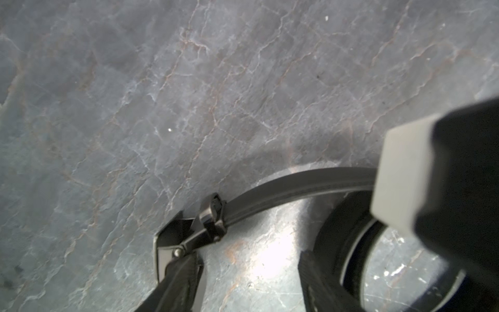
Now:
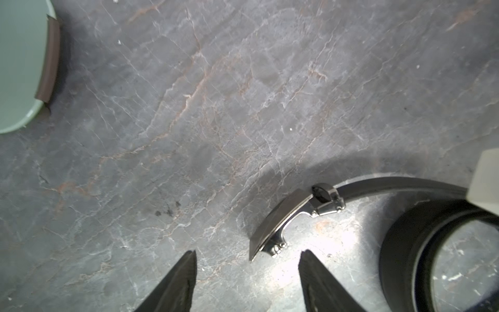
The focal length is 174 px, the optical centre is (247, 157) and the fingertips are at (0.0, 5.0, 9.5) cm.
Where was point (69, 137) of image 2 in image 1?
out of view
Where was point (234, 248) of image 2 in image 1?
[119, 308]
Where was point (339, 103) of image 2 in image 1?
[230, 83]
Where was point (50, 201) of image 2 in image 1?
out of view
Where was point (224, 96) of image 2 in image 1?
[58, 97]
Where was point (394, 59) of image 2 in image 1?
[295, 11]
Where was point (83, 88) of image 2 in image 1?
out of view
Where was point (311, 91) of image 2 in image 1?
[189, 71]
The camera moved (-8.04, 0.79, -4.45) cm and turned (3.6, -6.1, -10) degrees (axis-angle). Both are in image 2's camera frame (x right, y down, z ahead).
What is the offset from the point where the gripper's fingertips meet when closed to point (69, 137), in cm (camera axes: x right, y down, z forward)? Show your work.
In image 1: out of view, so can't triangulate
Estimated depth: about 17.5 cm
Right of the camera = (x - centre x) * depth / focal length = (69 - 247) * 17.5 / 174 = -17.9 cm
Down from the camera = (y - centre y) * depth / focal length = (137 - 157) * 17.5 / 174 = -2.0 cm
Offset = (right, down, depth) - fingertips = (-17.9, -2.0, 17.5) - (0.0, 5.0, 9.5) = (-17.9, -7.0, 8.0) cm
If I closed now, would that point be between the fingertips? no
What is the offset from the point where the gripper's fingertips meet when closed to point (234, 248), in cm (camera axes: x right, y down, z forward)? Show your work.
In image 1: (119, 308)
Lens distortion: small
Without the rotation = (119, 308) rotated by (-3.6, 6.1, 10) degrees = (116, 292)
Disparity in x = 116 - 234 = -118 px
Pixels from centre = 116 - 247 = -131 px
Depth = (focal length * move right - pixels from centre * move ahead) / disparity = (174 * (-8.04) - (-131) * (-4.45)) / (-118) = (-1398.96 - 582.95) / (-118) = -1981.91 / (-118) = 16.8 cm
Right of the camera: about -1.3 cm
Down from the camera: about 8.2 cm
Offset = (right, down, depth) - fingertips = (-1.3, 8.2, 16.8) - (0.0, 5.0, 9.5) = (-1.3, 3.2, 7.3) cm
If I closed now, would that point be between the fingertips? no
